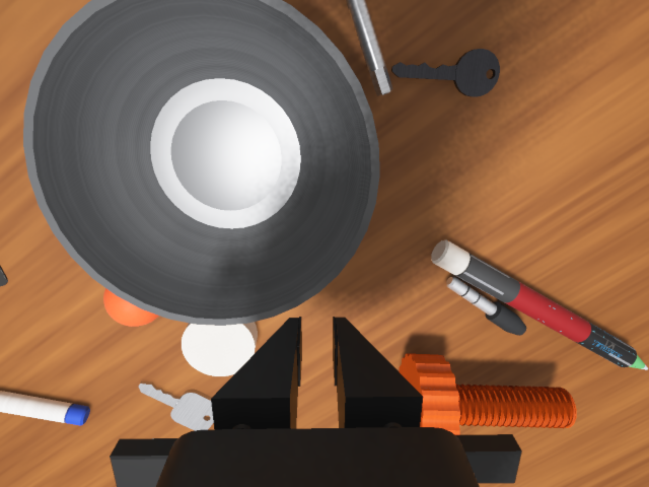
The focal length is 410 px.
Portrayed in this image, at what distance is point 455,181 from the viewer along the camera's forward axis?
0.19 meters

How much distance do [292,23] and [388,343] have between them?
15.9 cm

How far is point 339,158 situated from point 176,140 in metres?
0.07

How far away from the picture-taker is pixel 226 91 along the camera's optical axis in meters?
0.17

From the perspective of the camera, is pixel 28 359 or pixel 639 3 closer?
pixel 639 3

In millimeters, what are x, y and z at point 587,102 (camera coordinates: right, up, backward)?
(115, 62, -180)

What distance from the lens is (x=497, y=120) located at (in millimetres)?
181

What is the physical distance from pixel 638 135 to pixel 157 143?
8.41 inches

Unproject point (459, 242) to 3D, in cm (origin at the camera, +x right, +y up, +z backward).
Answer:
(6.6, 0.0, -20.1)

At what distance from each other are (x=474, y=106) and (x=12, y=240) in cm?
21.9

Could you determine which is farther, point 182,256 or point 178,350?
point 178,350

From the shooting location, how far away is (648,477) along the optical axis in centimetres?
26.5

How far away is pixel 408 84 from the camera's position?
6.87 inches

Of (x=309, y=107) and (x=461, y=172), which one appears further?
(x=461, y=172)

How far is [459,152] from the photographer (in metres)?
0.19

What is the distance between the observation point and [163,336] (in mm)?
213

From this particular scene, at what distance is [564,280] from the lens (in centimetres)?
21.1

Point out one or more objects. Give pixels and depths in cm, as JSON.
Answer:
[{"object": "key", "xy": [460, 72], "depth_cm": 17.1}, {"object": "marker", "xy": [533, 304], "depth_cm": 20.1}, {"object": "bolt", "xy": [483, 400], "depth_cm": 20.0}, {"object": "plug", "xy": [489, 307], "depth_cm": 20.6}, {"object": "cap", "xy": [219, 347], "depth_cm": 20.2}, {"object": "bowl", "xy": [202, 154], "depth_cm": 17.7}]
